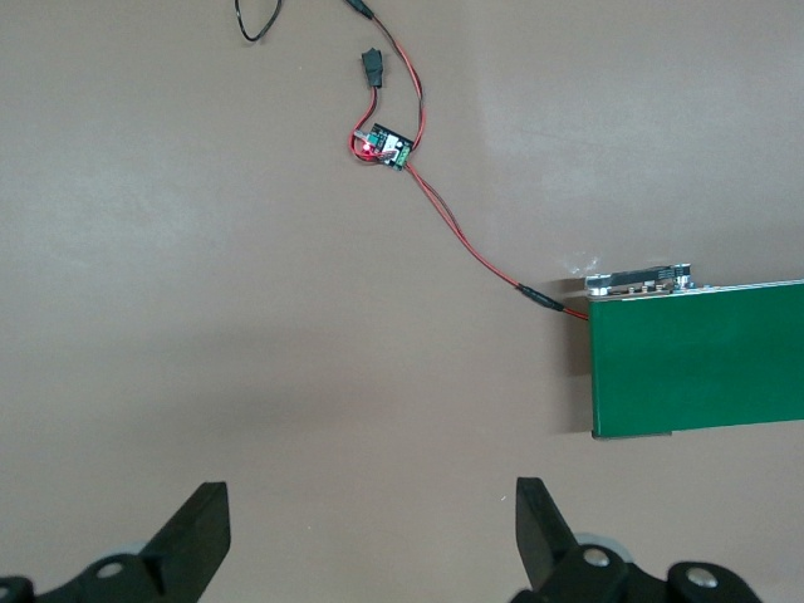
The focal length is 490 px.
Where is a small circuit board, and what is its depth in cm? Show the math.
Position in the image: (392, 147)
Edges: (366, 136), (407, 157)
Apparent size = sqrt((407 - 366)**2 + (157 - 136)**2) = 46 px
Physical size ~ 5.1 cm
Depth = focal length * physical size / apparent size = 490 * 5.1 / 46 = 54.3 cm
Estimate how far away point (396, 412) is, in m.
0.59
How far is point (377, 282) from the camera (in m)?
0.57
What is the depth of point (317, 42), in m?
0.53
